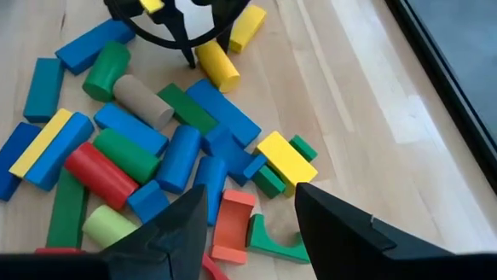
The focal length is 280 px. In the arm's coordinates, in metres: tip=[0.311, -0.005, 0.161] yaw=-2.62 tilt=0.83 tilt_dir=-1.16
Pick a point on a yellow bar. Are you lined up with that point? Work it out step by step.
Yellow bar: at (49, 132)
Spot straight below the gripper: (216, 249)
Gap right in the picture ≈ -0.157 m
Gap up in the picture ≈ 0.100 m
Picture right, in the arm's axes = (cos(yaw), sin(yaw)) = (cos(-2.62), sin(-2.62)) = (-0.867, -0.498)
Picture up, in the arm's axes = (-sin(yaw), cos(yaw)) = (0.498, -0.867)
Move = gap right × picture right + gap up × picture up = -0.157 × (-0.867, -0.498) + 0.100 × (0.498, -0.867) = (0.186, -0.009) m
New position = tip + move = (0.311, -0.005) + (0.186, -0.009) = (0.497, -0.014) m
Length of the move = √(0.186² + (-0.009)²) = 0.186 m
Lined up (within 0.02 m)? 0.186 ≥ 0.02, so no
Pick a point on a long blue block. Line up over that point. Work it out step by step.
Long blue block: at (204, 93)
Spot straight below the gripper: (216, 249)
Gap right in the picture ≈ -0.015 m
Gap up in the picture ≈ 0.167 m
Picture right, in the arm's axes = (cos(yaw), sin(yaw)) = (cos(-2.62), sin(-2.62)) = (-0.867, -0.498)
Picture up, in the arm's axes = (-sin(yaw), cos(yaw)) = (0.498, -0.867)
Move = gap right × picture right + gap up × picture up = -0.015 × (-0.867, -0.498) + 0.167 × (0.498, -0.867) = (0.096, -0.137) m
New position = tip + move = (0.311, -0.005) + (0.096, -0.137) = (0.407, -0.142) m
Length of the move = √(0.096² + (-0.137)²) = 0.167 m
Lined up to begin with (within 0.02 m)? 0.167 ≥ 0.02, so no
